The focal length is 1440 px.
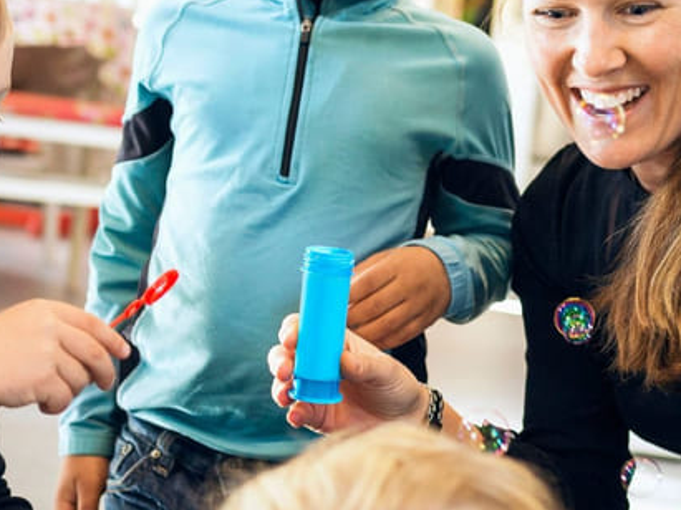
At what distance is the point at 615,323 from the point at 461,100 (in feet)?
0.89

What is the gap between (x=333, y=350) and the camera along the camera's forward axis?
2.95ft

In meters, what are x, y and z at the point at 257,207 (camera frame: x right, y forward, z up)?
(-0.07, 1.20, 0.04)

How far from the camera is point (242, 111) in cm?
122

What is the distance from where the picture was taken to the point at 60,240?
584cm

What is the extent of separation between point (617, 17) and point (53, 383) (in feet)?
1.47

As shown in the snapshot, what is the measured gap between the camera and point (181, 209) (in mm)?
1248

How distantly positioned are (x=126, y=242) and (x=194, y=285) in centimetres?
14

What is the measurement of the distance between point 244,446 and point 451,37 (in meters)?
0.39

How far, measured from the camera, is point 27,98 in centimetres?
384

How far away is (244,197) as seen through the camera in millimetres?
1207

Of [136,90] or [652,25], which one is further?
[136,90]

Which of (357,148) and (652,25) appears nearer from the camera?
(652,25)

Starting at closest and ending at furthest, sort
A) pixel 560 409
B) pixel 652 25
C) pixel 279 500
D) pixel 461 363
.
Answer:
pixel 279 500, pixel 652 25, pixel 560 409, pixel 461 363

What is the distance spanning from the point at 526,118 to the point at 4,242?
2412 mm

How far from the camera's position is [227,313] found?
121 cm

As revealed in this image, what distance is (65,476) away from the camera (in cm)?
131

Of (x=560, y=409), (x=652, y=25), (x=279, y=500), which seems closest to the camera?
(x=279, y=500)

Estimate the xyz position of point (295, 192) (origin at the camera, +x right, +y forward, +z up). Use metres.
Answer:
(-0.04, 1.20, 0.05)

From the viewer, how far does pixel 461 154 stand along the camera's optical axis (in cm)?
124

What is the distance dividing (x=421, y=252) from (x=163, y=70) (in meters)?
0.31

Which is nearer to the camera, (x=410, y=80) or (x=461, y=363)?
(x=410, y=80)

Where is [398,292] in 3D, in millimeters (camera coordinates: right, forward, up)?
(45, 1095, -28)
